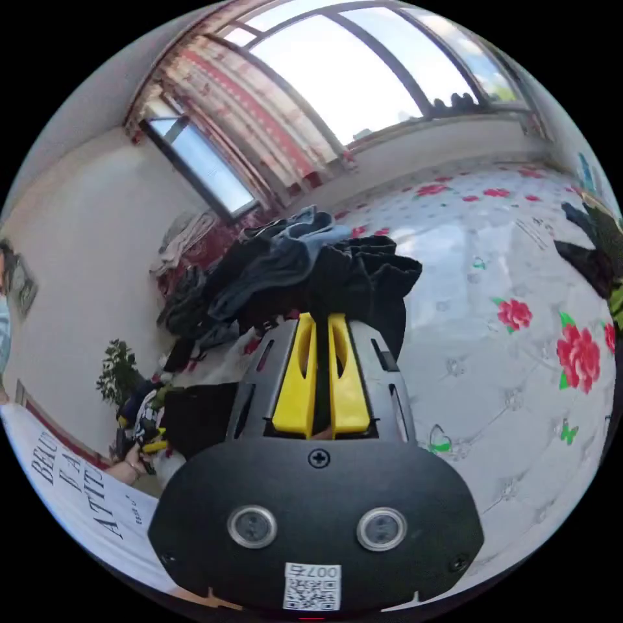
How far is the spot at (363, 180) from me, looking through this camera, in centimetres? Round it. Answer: Approx. 118 cm.
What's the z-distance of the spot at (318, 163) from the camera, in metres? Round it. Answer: Approx. 1.15 m.
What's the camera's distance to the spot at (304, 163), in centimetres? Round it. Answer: Approx. 118 cm.
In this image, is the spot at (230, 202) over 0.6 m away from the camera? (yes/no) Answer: Yes.
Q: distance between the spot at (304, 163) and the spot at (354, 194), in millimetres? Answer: Approx. 497 mm.
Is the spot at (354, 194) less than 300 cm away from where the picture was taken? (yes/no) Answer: Yes.
